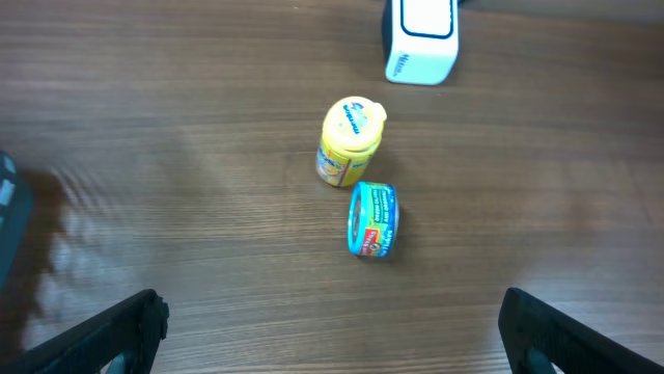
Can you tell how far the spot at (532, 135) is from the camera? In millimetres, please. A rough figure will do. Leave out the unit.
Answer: 471
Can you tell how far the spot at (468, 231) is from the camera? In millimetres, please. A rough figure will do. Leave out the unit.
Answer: 395
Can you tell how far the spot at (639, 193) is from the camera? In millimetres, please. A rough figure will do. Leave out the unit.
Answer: 457
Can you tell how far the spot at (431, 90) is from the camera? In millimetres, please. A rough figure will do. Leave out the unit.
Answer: 475
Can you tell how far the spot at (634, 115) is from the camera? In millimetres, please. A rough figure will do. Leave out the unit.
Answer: 519
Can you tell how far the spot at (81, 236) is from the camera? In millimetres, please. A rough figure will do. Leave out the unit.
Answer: 330
